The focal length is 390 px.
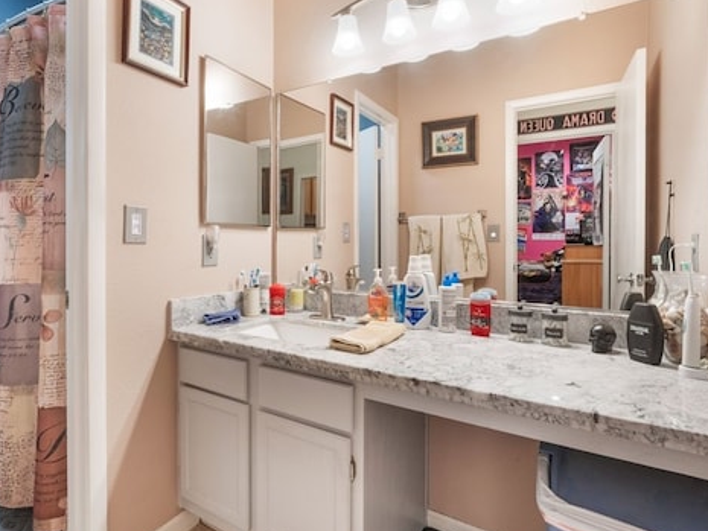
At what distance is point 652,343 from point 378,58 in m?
1.40

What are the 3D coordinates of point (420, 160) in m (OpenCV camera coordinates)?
(0.26, -0.43, 1.59)

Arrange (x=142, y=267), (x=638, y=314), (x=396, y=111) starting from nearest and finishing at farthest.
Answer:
(x=638, y=314) → (x=142, y=267) → (x=396, y=111)

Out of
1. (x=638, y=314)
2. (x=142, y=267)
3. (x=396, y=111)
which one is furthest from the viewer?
(x=396, y=111)

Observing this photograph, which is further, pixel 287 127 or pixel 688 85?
pixel 287 127

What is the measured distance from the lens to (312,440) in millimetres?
1199

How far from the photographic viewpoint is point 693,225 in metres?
1.19

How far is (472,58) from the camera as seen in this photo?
146 cm

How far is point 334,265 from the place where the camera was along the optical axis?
182 cm

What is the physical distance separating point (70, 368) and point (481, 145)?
1621 mm

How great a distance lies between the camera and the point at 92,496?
1.26m

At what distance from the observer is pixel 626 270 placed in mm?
1313

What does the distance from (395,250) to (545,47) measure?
894 millimetres

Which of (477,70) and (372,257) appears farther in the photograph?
(372,257)

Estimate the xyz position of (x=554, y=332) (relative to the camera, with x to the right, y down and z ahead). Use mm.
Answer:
(634, 208, 1321)

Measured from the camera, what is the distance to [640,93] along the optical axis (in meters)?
1.25

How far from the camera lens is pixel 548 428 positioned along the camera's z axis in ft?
3.01

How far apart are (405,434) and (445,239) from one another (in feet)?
2.35

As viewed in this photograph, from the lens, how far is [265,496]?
1306 millimetres

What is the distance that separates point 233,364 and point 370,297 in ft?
1.95

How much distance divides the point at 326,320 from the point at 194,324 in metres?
0.53

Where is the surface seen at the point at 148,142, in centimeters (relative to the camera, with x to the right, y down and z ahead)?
(-75, -45, 135)

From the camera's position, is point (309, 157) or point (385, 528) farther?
point (309, 157)
